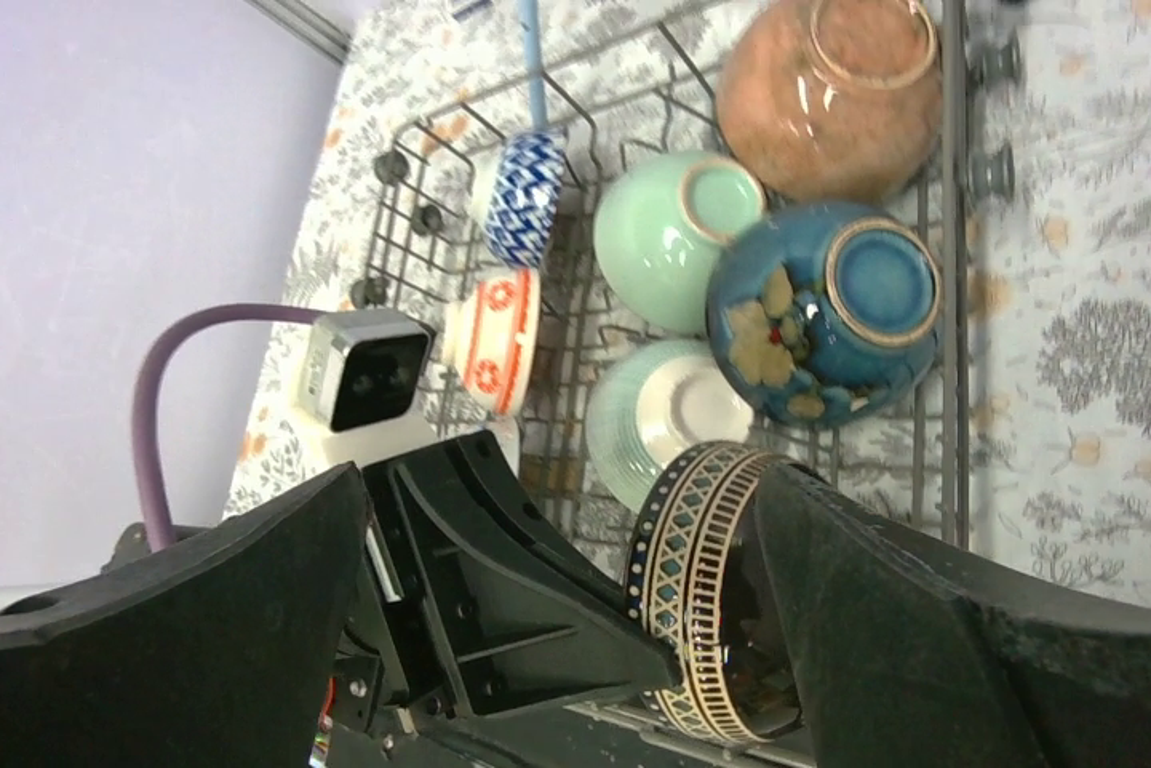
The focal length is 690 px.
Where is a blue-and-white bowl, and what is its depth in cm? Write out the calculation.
Location: (515, 188)
Opposite edges: (505, 261), (526, 133)
Size in pixels = sqrt((526 - 505)**2 + (261 - 133)**2) = 130 px
Real size ~ 9.4 cm
Distance = focal length * real size / size in pixels = 690 * 9.4 / 130 = 49.9 cm
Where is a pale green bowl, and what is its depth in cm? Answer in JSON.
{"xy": [685, 200], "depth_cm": 38.5}
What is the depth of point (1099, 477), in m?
0.324
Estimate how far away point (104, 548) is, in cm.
78.1
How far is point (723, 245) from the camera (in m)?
0.382
